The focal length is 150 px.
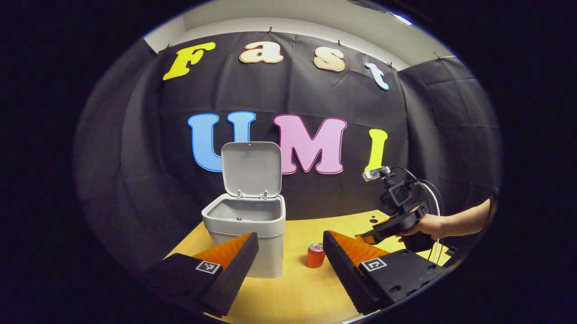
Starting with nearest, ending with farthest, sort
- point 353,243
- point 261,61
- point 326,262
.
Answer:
1. point 353,243
2. point 326,262
3. point 261,61

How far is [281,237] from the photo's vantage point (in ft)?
0.918

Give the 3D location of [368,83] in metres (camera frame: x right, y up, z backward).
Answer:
(0.469, 0.555, -0.610)

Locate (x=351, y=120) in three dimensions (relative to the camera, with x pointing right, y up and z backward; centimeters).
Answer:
(32.3, 26.4, -64.9)

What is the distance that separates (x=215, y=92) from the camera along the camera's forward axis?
0.528m

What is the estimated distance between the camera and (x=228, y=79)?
0.524 metres

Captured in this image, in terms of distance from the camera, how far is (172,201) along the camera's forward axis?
0.620m

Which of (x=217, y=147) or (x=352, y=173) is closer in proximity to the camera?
(x=217, y=147)

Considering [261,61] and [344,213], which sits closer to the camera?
[261,61]

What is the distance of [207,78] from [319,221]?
1.059m

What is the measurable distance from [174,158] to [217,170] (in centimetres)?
26.9

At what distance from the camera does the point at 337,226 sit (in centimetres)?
68.2

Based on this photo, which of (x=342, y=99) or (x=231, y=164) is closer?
(x=231, y=164)

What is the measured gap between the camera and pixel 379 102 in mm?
637

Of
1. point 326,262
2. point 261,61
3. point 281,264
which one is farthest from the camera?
point 261,61

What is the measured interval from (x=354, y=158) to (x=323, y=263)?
22.61 inches

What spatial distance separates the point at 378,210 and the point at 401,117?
72.9cm

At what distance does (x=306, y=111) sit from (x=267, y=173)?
0.387 meters

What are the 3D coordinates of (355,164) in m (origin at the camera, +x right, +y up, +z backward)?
(0.353, 0.012, -0.700)

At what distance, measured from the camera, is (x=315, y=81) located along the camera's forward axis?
23.23 inches

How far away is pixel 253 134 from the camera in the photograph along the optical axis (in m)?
0.614

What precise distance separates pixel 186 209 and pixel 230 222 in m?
0.630

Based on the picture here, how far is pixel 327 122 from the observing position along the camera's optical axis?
63.3 cm
